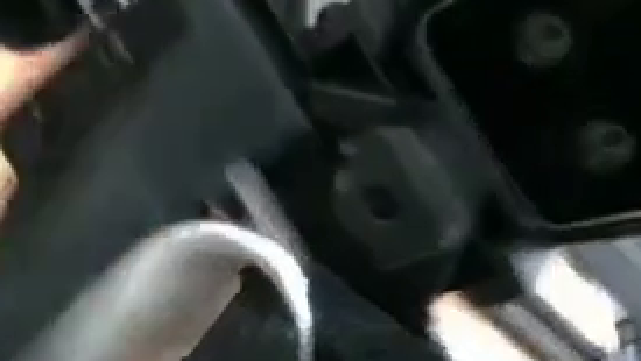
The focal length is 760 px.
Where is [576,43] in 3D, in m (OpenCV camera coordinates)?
(0.039, -0.022, 0.123)

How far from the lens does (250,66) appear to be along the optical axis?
115 millimetres

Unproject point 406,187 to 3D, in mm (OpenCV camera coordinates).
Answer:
(14, 1, 129)

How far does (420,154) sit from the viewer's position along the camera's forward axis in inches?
5.07

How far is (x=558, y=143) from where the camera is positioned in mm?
131

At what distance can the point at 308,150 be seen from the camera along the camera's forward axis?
0.412 ft

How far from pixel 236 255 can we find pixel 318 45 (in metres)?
0.045

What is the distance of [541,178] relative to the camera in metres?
0.135

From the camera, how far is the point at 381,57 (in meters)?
0.132

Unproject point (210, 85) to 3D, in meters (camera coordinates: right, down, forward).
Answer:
(-0.017, -0.015, 0.114)

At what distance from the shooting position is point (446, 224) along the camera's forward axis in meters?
0.130

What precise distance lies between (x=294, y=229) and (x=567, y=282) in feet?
2.718

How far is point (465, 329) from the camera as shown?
2.298 ft

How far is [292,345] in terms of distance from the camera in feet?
0.272
